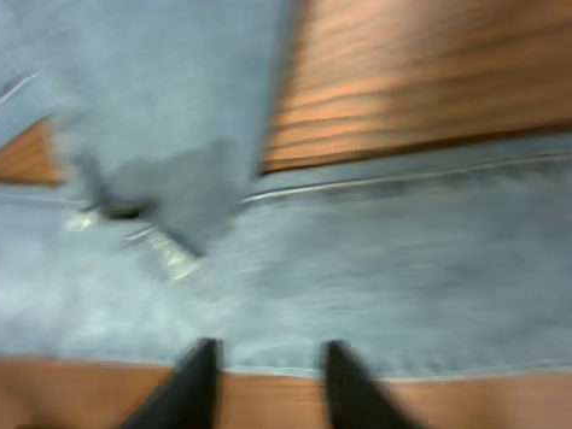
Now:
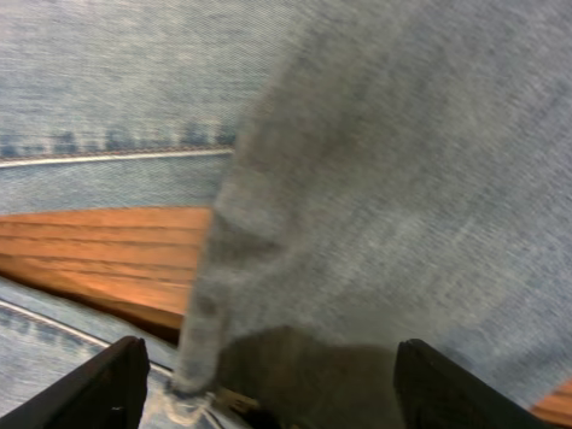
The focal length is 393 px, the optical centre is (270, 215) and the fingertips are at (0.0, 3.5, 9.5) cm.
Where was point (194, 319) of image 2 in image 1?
[74, 167]
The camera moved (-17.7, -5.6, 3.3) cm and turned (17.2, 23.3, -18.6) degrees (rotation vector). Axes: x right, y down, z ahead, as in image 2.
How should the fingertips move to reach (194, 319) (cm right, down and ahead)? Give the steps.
Same point in image 1: (74, 167)
Lens distortion: small
Without the rotation = (74, 167) rotated by (-17.2, -23.3, 18.6) degrees = (-166, 176)
Disparity in x = -166 - 194 = -360 px
Pixels from centre = -166 - 270 = -436 px
Depth = (focal length × move right - pixels from centre × move ahead) / disparity = (393 × (-17.7) - (-436) × 3.3) / (-360) = (-6956.1 - (-1438.8)) / (-360) = -5517.3 / (-360) = 15.3 cm
Right of the camera = (x - centre x) × depth / focal length = (194 - 270) × 15.3 / 393 = -3.0 cm
Down from the camera = (y - centre y) × depth / focal length = (319 - 215) × 15.3 / 393 = 4.0 cm
From the fingertips = (right, down, depth) - fingertips = (-3.0, 4.0, 15.3) - (0.0, 3.5, 9.5) = (-3.0, 0.5, 5.8) cm
Between the fingers? no
